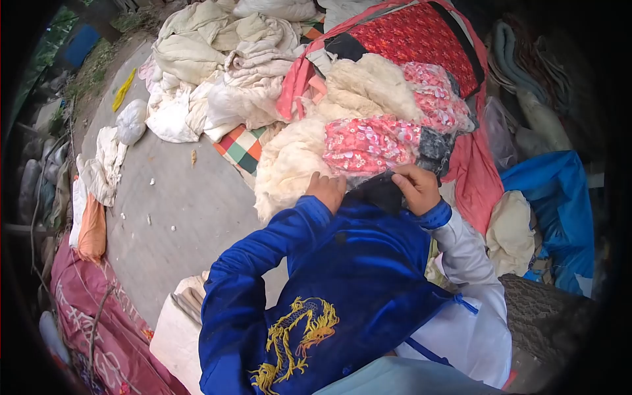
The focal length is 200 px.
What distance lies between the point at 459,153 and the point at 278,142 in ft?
3.47

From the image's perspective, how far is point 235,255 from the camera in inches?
15.42

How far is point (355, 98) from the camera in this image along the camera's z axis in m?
0.56

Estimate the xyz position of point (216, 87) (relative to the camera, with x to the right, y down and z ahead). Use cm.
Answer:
(-50.2, -52.8, 88.9)

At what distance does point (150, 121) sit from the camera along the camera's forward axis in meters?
1.18

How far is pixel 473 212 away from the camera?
80.8 cm

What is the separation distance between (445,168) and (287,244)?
583mm

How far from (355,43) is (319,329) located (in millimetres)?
866

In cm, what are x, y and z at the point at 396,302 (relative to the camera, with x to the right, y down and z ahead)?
(12.2, 16.6, 24.1)

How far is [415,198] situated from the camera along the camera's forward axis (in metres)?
0.34

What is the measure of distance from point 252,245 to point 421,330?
35.7 centimetres

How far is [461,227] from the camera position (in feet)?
1.04

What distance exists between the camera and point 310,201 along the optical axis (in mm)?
465

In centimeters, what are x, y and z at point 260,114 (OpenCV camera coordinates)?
(-27.3, -39.1, 100.5)

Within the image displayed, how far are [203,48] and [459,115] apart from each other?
1467 mm

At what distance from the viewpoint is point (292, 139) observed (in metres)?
0.61

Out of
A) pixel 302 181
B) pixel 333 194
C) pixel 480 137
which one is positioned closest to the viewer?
pixel 333 194

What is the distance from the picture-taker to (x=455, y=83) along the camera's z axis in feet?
1.70

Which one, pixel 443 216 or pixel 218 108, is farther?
pixel 218 108

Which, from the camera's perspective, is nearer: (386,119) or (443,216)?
(443,216)

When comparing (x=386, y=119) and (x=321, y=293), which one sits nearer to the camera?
(x=321, y=293)

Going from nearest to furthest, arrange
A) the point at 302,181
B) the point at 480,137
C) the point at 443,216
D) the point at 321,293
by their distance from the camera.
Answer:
1. the point at 321,293
2. the point at 443,216
3. the point at 302,181
4. the point at 480,137

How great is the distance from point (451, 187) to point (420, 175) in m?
0.88
